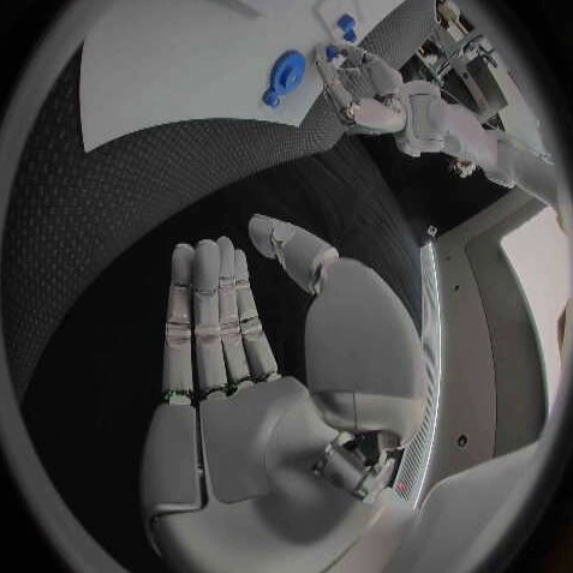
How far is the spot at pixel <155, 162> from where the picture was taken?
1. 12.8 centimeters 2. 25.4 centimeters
1
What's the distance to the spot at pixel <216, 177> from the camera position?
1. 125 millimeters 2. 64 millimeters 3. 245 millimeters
3
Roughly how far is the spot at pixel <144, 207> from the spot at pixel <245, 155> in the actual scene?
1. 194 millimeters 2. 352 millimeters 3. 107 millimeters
1
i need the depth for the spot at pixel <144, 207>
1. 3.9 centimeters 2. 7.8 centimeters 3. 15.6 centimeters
3
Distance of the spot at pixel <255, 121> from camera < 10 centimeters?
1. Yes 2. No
2
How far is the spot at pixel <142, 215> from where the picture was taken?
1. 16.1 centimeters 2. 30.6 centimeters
1
